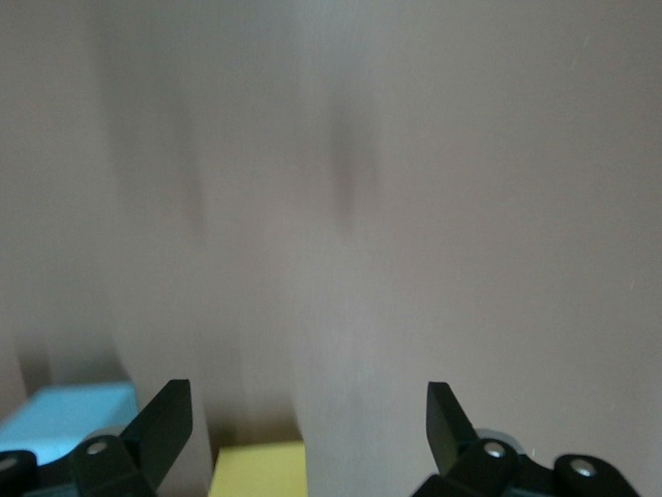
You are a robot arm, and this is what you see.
By my estimate, pixel (x=463, y=74) is 256 mm from the camera.
By my estimate, pixel (x=542, y=189) is 276 mm from the camera.
The picture puts pixel (x=202, y=198) at a depth of 256 mm.
The distance of pixel (x=277, y=90) from pixel (x=88, y=195) is about 136 mm.
Pixel (x=172, y=29) lies at a distance from pixel (x=542, y=189) of about 259 mm.
Between pixel (x=56, y=34) and pixel (x=202, y=198), the distance is 122 mm.
Looking through the camera, pixel (x=88, y=195) is about 250 mm away.
